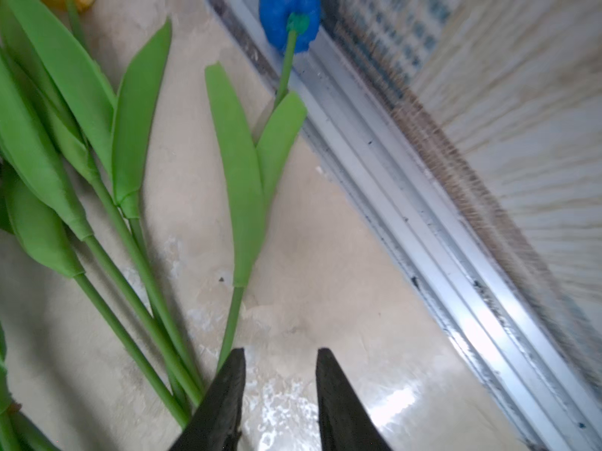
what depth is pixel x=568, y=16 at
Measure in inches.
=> 3.0 in
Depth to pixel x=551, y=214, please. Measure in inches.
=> 4.8 in
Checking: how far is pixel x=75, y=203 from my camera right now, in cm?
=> 12.0 cm
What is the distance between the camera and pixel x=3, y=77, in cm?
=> 10.0 cm
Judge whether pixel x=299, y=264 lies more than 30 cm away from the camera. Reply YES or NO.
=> NO
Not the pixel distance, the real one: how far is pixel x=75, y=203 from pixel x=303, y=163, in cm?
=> 11.8 cm
